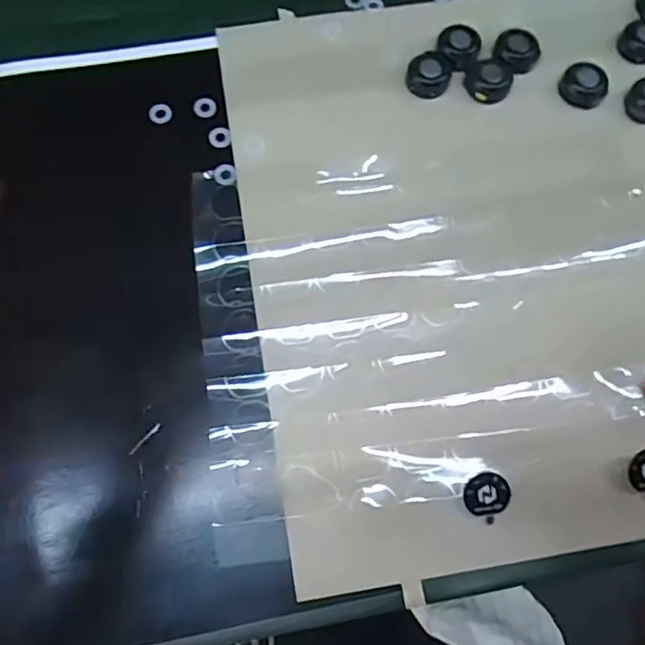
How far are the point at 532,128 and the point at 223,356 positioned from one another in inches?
9.70

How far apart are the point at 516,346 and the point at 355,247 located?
11.0 cm

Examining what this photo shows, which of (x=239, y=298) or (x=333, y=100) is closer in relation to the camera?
(x=239, y=298)

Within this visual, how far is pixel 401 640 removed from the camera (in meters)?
0.411

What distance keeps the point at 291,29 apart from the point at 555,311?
0.261m

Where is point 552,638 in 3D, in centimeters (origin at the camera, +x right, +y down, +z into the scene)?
(15.6, 21.5, 39.5)

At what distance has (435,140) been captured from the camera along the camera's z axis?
1.219 feet

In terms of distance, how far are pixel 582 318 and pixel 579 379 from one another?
0.117 feet

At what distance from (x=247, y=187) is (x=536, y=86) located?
8.05 inches

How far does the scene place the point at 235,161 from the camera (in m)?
0.371

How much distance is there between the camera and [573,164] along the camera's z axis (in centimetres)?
37.4

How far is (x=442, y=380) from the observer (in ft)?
1.078

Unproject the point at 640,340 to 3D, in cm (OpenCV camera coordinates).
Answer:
(17.1, 1.0, 31.1)

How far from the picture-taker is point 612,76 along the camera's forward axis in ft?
1.249

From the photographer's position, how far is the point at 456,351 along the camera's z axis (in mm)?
334

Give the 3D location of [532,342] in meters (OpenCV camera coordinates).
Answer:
(0.120, 0.011, 0.332)

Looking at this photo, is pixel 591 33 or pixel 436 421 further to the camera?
pixel 591 33

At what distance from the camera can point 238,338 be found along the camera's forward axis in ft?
1.098

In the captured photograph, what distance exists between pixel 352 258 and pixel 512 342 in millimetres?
106

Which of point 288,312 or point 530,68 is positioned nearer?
point 288,312

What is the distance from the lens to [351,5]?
41.6 centimetres
